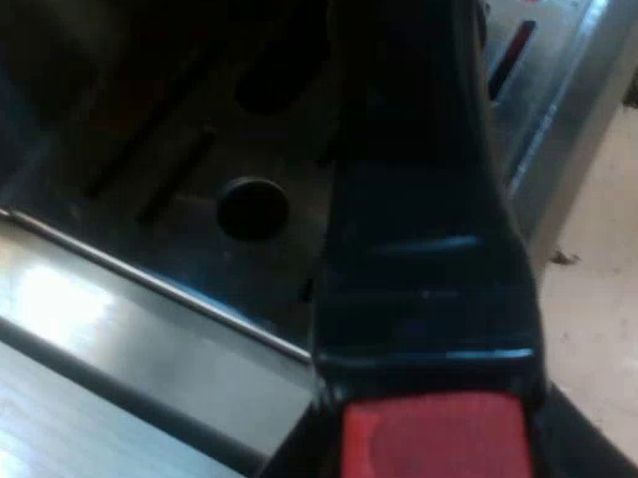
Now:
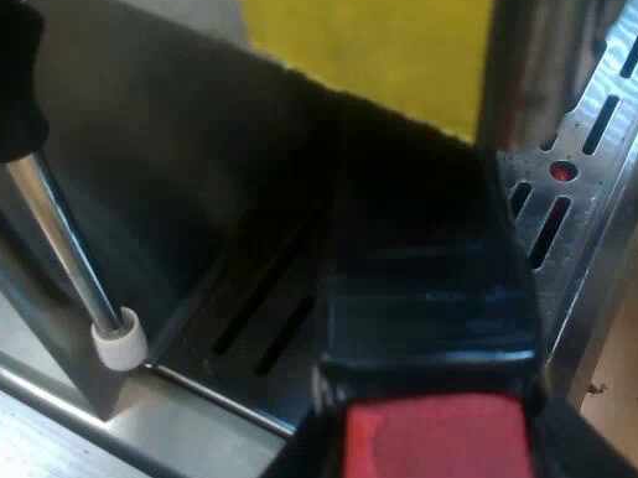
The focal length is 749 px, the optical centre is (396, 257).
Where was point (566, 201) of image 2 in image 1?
[531, 24]
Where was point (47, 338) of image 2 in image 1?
out of view
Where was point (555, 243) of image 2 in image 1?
[516, 74]
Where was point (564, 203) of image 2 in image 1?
[528, 27]
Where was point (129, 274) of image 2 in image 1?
out of view
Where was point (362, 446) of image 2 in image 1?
moved
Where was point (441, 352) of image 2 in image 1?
moved
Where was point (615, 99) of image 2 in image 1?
out of view
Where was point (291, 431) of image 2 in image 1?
on the gripper
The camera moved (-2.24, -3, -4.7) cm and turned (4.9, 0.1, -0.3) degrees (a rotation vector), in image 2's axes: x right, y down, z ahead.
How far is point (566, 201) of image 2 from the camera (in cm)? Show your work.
Same point in image 1: (531, 24)
Lens distortion: small
Corrected for the turn = (531, 24) rotated by (-4.9, -0.1, 0.3) degrees = (528, 93)
Shift in y = 93 - 201 = -108 px
Pixels from centre = 93 - 257 = -164 px
Depth = (focal length * move down - pixels from centre * move ahead) / shift = (749 * (-3) - (-164) * (-4.7)) / (-108) = (-2247 - 770.8) / (-108) = -3017.8 / (-108) = 27.9 cm
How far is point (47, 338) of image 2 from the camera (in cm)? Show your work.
Same point in image 1: out of view, so can't triangulate
Depth by eye: about 20.2 cm
